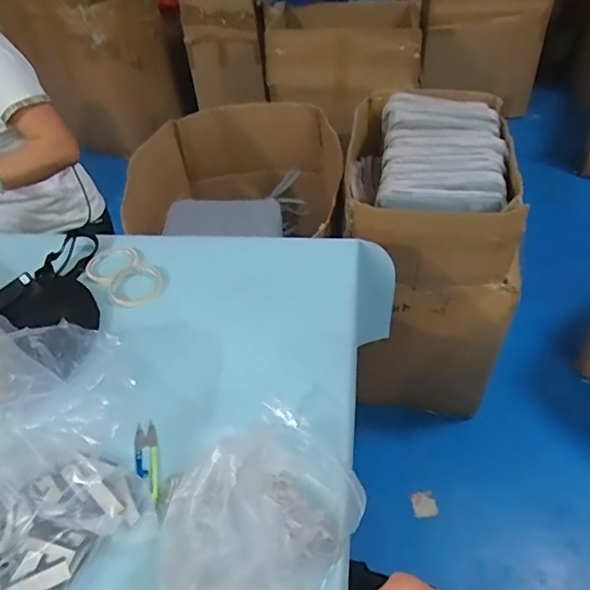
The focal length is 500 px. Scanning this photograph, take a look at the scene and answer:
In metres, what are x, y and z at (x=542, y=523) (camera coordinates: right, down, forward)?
(0.619, 0.570, 1.257)

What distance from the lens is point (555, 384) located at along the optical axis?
140.1 centimetres

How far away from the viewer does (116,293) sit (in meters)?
0.83

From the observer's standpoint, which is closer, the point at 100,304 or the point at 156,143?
the point at 100,304

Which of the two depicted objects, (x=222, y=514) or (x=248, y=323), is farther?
(x=248, y=323)

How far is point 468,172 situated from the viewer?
1.19 metres

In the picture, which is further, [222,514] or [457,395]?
[457,395]

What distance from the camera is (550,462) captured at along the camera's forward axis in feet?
4.37

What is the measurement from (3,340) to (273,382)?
13.95 inches

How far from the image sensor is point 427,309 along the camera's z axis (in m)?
1.20

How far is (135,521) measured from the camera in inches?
21.60

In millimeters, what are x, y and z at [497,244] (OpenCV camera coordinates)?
(431, -108, 1071)

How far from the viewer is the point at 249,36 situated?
2.21 m

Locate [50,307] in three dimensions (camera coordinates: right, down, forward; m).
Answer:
(-0.369, 0.019, 0.757)

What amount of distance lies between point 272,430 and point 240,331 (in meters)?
0.19

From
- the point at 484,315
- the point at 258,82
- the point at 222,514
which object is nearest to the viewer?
the point at 222,514

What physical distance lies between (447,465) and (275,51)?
146.5 centimetres

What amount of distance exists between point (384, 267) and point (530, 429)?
0.73 metres

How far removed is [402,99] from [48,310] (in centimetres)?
105.8

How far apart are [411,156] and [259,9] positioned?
4.420ft

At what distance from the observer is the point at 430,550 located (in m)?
1.25

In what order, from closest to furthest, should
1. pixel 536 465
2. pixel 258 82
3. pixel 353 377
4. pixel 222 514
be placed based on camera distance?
pixel 222 514 → pixel 353 377 → pixel 536 465 → pixel 258 82

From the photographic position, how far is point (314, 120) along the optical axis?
145.6 centimetres
